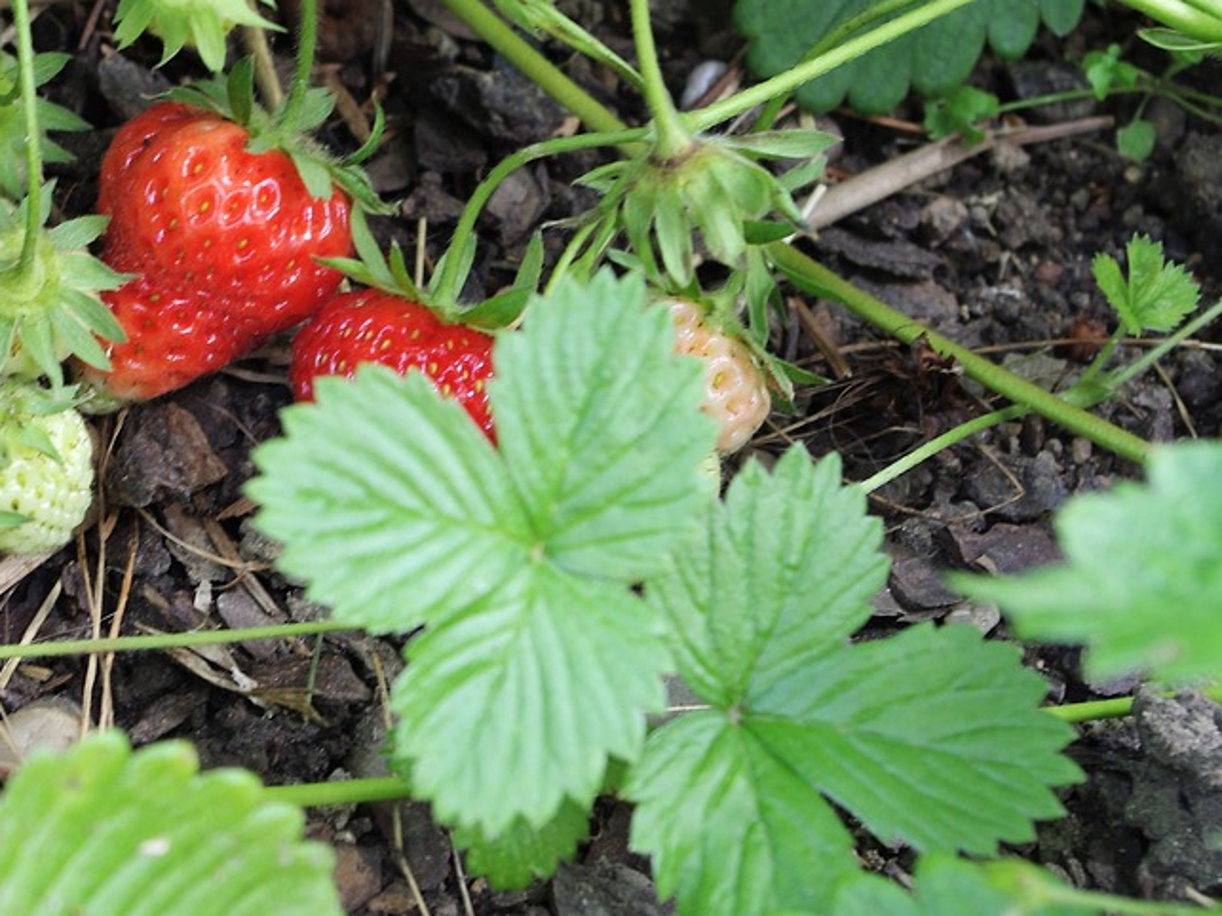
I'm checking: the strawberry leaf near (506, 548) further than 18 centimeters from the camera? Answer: yes
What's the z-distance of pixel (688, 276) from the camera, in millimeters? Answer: 325 millimeters
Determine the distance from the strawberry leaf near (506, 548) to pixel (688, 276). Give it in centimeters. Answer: 5.5 centimeters
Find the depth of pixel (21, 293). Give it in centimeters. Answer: 32.1 centimeters
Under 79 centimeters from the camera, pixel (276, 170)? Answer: yes
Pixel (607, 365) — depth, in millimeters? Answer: 286 millimeters
